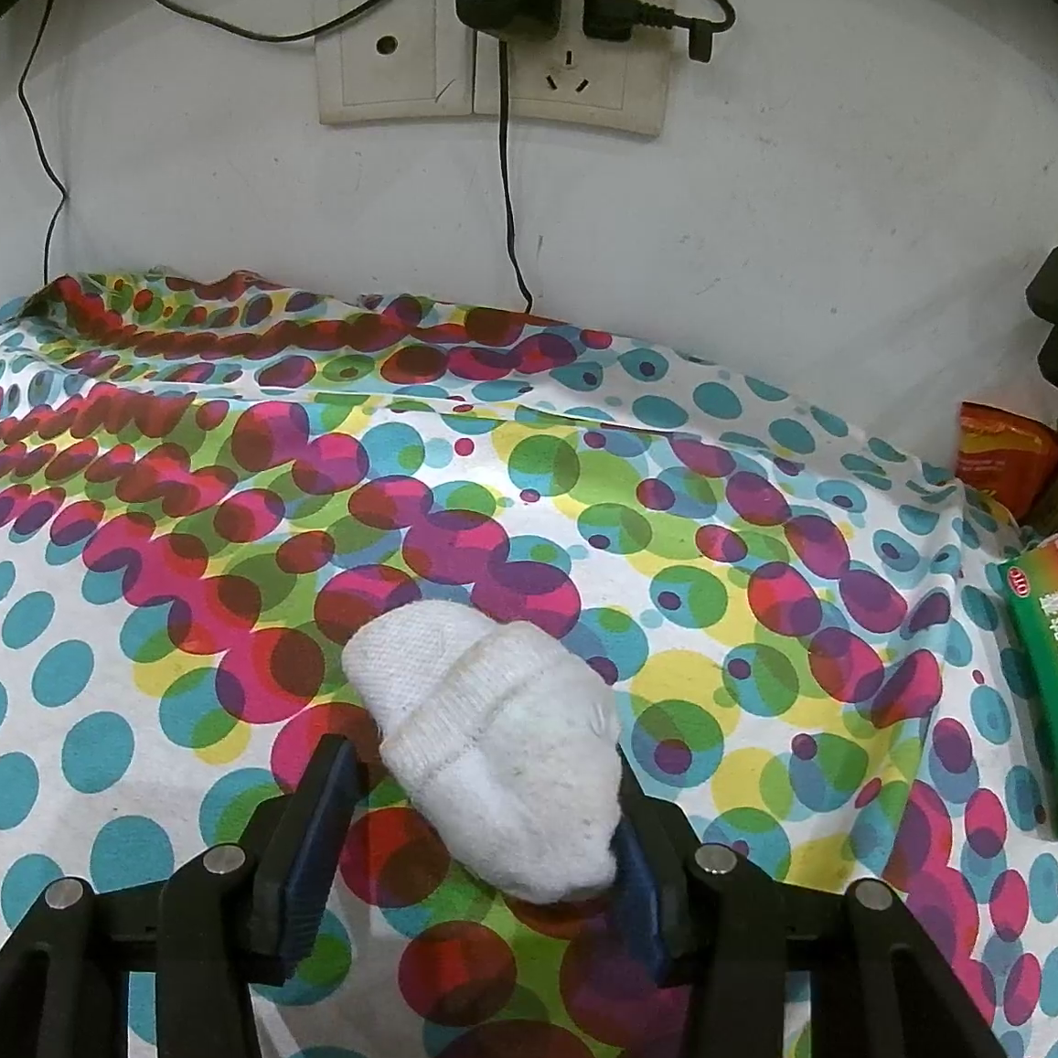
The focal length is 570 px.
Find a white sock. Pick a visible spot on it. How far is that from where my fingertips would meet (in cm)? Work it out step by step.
Where the fingertips would meet: at (472, 766), depth ≈ 12.9 cm
White sock: at (497, 748), depth ≈ 9.8 cm
Ahead = object depth − fingertip depth = 9.8 − 12.9 = -3.1 cm
Right of the fingertips ≈ 0.4 cm
Down from the fingertips ≈ -1.2 cm
Total distance = √(ahead² + right² + down²) = √((-3.1)² + 0.4² + (-1.2)²) = 3.3 cm
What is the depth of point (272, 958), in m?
0.061
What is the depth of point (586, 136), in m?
0.181
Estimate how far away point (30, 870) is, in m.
0.102
